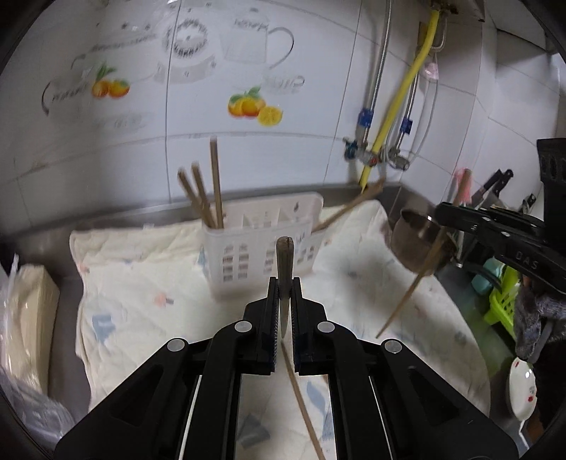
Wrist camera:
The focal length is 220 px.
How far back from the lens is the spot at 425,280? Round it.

0.43 meters.

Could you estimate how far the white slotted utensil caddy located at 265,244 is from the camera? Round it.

0.29 meters.

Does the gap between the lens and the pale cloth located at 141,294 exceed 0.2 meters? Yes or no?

Yes.

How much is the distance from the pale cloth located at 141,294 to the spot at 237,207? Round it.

0.22 meters.

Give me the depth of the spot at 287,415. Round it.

0.20 meters.

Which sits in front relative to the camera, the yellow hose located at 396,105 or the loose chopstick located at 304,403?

The loose chopstick.

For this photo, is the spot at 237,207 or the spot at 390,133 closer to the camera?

The spot at 237,207.

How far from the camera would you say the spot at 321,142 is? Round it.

0.42 meters.

